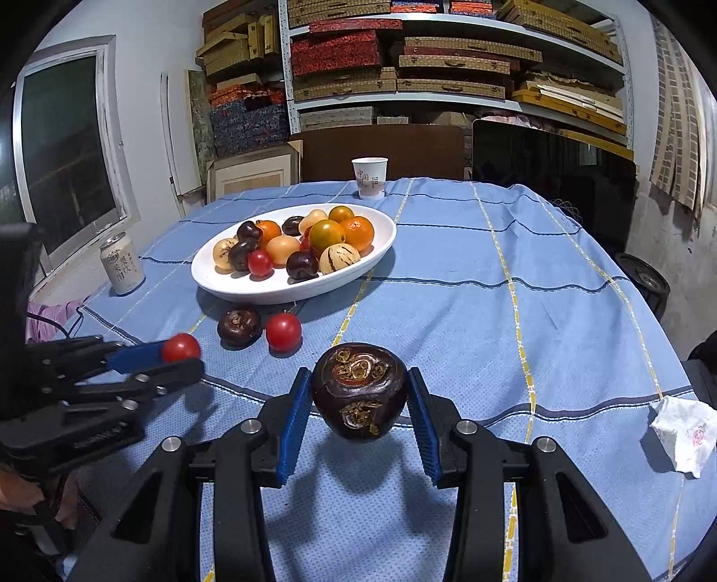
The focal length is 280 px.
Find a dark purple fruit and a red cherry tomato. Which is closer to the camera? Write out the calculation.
Dark purple fruit: pixel (359, 388), depth ≈ 10.6 cm
Red cherry tomato: pixel (282, 326), depth ≈ 21.2 cm
Compare the depths: 10.6 < 21.2
Closer to the camera: dark purple fruit
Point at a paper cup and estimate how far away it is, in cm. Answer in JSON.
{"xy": [369, 170], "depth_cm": 49.8}
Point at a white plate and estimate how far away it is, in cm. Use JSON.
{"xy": [267, 292], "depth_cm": 22.3}
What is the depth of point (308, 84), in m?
1.060
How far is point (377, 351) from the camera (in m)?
0.121
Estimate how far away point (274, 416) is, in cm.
8.6
